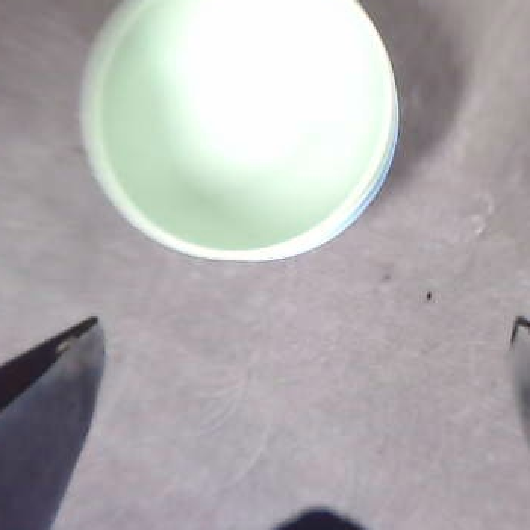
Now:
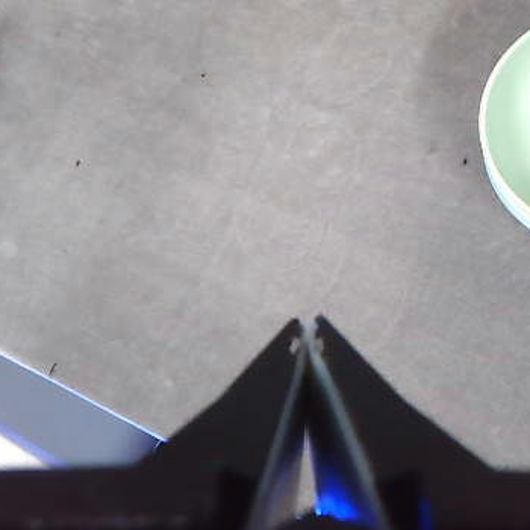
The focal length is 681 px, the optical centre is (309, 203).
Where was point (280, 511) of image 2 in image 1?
on the gripper
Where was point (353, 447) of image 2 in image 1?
on the gripper
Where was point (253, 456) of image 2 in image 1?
on the gripper
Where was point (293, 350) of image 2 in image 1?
on the gripper
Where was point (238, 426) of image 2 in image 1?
on the gripper
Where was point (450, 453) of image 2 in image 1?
on the gripper
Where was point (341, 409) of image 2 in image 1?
on the gripper
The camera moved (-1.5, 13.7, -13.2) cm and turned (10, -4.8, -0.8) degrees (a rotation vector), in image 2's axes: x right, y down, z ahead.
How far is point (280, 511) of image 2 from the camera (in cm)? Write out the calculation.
Match in image 1: it moves with the camera, so can't triangulate
Estimated depth ≈ 10.0 cm
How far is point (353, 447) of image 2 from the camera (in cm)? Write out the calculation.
Match in image 1: it moves with the camera, so can't triangulate
Estimated depth ≈ 8.5 cm
